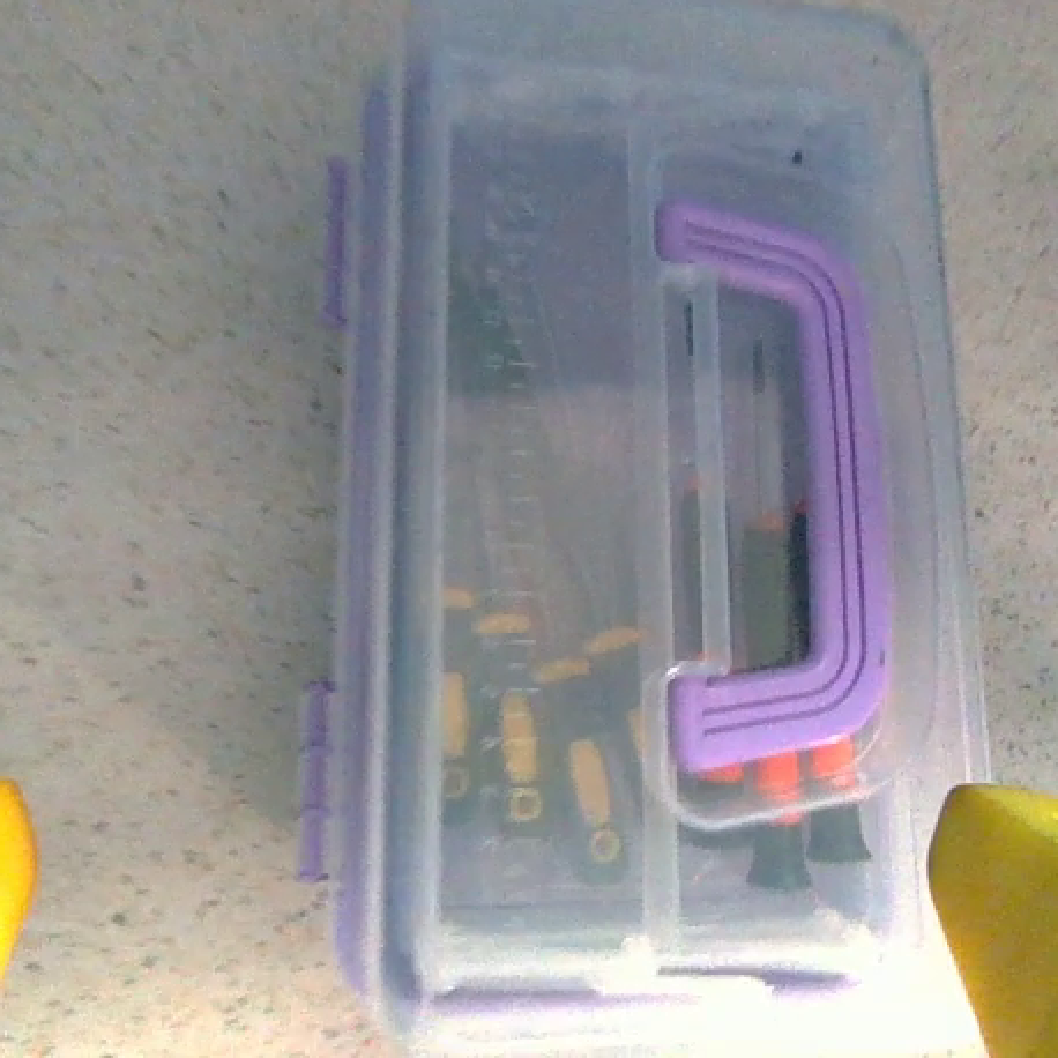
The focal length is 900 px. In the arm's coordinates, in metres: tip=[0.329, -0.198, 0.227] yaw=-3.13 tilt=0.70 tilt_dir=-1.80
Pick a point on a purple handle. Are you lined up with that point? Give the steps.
Purple handle: at (740, 717)
Where the gripper would land if it went straight down: (383, 754)
Error right in the picture: about 0.075 m
Error up in the picture: about 0.008 m
Picture right, in the arm's axes = (cos(yaw), sin(yaw)) = (cos(-3.13), sin(-3.13)) = (-1.000, -0.012)
Picture up, in the arm's axes = (-sin(yaw), cos(yaw)) = (0.012, -1.000)
Move = error right * picture right + error up * picture up = 0.075 * (-1.000, -0.012) + 0.008 * (0.012, -1.000) = (-0.075, -0.009) m
Target = tip + move = (0.329, -0.198) + (-0.075, -0.009) = (0.254, -0.207) m
Length of the move = sqrt((-0.075)^2 + (-0.009)^2) = 0.076 m
Lined up (within 0.02 m)? 0.076 >= 0.02, so no
